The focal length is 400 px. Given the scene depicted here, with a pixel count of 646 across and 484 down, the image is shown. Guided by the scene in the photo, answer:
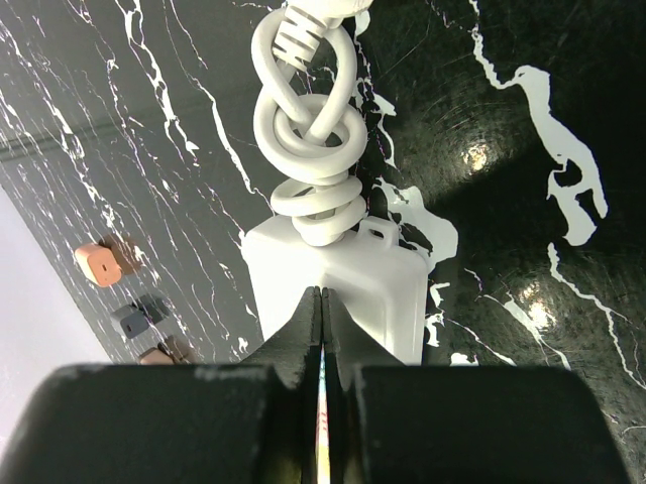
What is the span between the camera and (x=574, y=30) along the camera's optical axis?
9.2 cm

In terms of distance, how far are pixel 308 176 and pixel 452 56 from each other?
2.16 inches

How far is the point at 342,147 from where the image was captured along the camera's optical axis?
0.415 feet

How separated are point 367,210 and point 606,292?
0.084m

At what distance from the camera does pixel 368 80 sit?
134mm

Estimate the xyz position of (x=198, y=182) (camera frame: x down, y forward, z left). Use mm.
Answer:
(-39, 242, 79)

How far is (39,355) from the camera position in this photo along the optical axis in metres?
0.772

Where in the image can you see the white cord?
(308, 151)

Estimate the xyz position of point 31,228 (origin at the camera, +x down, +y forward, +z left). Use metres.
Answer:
(-0.034, 0.730, 0.551)

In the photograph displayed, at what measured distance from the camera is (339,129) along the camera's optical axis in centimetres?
13.3

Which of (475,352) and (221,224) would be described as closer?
(475,352)

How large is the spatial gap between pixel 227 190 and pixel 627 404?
7.85 inches

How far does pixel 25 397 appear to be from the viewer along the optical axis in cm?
75.1

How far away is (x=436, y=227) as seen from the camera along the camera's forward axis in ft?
0.467

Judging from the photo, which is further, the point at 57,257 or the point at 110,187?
the point at 57,257

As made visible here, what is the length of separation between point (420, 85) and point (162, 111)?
0.170 metres

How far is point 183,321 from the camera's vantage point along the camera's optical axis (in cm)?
38.2
